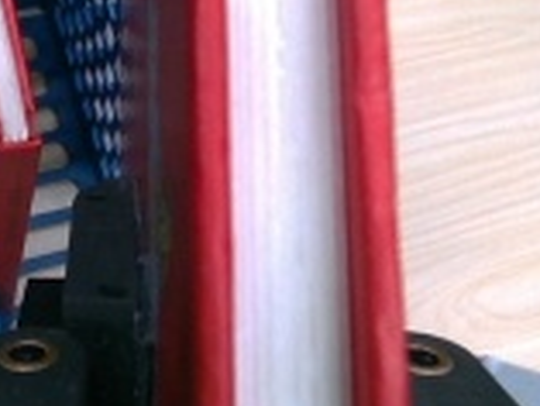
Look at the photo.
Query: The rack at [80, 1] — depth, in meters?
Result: Looks like 0.372 m.
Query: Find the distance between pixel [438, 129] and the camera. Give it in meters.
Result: It's about 0.525 m away.
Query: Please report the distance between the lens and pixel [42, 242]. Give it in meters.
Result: Somewhere near 0.401 m.
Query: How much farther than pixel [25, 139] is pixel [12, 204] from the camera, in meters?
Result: About 0.036 m.
